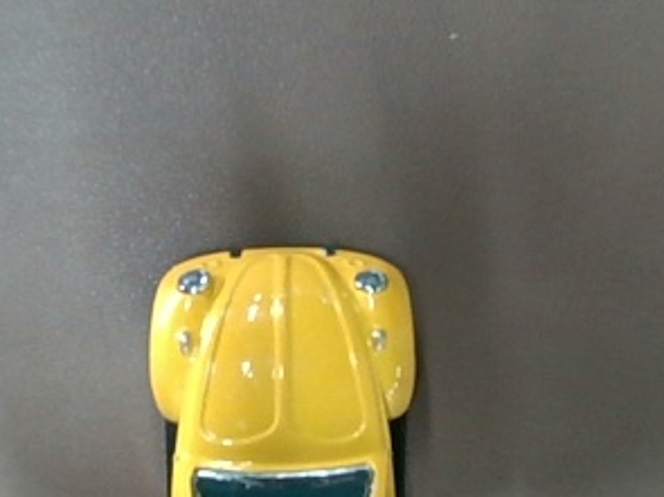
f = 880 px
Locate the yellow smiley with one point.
The camera can't see the yellow smiley from here.
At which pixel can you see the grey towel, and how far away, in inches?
I can't find the grey towel in this picture.
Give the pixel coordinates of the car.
284,462
